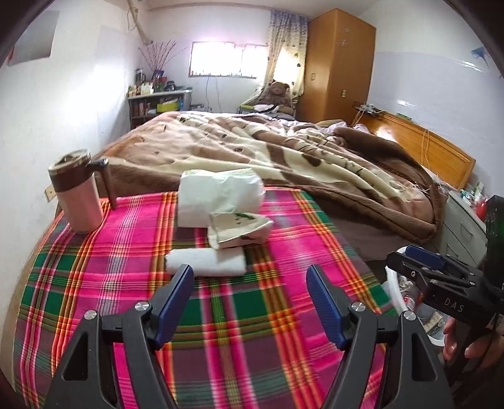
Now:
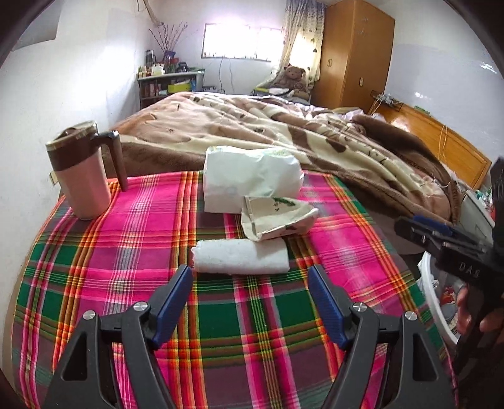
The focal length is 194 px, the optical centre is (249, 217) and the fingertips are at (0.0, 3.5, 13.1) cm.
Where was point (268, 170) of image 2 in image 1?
[231, 190]
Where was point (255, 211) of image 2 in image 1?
[220, 225]
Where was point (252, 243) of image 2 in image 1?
[213, 251]
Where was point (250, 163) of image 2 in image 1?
[216, 184]
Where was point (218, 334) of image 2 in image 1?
[184, 323]
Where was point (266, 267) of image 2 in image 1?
[225, 270]
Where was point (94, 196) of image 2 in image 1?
[89, 214]
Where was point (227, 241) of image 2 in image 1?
[193, 250]
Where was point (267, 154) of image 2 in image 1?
[232, 175]
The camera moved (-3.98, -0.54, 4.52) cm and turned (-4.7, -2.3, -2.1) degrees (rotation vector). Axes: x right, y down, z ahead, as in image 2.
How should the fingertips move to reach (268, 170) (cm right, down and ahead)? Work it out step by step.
Match in image 1: (231, 190)
Lens distortion: small
Corrected for the turn = (231, 190) rotated by (4.7, 2.3, 2.1) degrees = (240, 173)
Shift in x = 240 - 268 = -28 px
Pixels from centre = 240 - 249 = -9 px
Depth = (focal length * move right - pixels from centre * move ahead) / shift = (194 * (-3.98) - (-9) * 4.52) / (-28) = (-772.12 - (-40.68)) / (-28) = -731.44 / (-28) = 26.1 cm
Right of the camera = (x - centre x) * depth / focal length = (268 - 249) * 26.1 / 194 = 2.6 cm
Down from the camera = (y - centre y) * depth / focal length = (170 - 217) * 26.1 / 194 = -6.3 cm
Offset = (right, down, depth) - fingertips = (2.6, -6.3, 26.1) - (0.0, 3.5, 13.1) = (2.6, -9.8, 13.0) cm
Would closing now pinch that exact spot? no
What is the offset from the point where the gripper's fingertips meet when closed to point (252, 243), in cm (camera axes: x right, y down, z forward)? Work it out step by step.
Match in image 1: (213, 251)
Lens distortion: small
Corrected for the turn = (213, 251) rotated by (4.7, 2.3, 2.1) degrees = (220, 233)
Shift in x = 220 - 252 = -32 px
Pixels from centre = 220 - 249 = -29 px
Depth = (focal length * move right - pixels from centre * move ahead) / shift = (194 * (-3.98) - (-29) * 4.52) / (-32) = (-772.12 - (-131.08)) / (-32) = -641.04 / (-32) = 20.0 cm
Right of the camera = (x - centre x) * depth / focal length = (252 - 249) * 20.0 / 194 = 0.3 cm
Down from the camera = (y - centre y) * depth / focal length = (243 - 217) * 20.0 / 194 = 2.7 cm
Offset = (right, down, depth) - fingertips = (0.3, 2.7, 20.0) - (0.0, 3.5, 13.1) = (0.3, -0.8, 6.9) cm
Would closing now pinch that exact spot? no
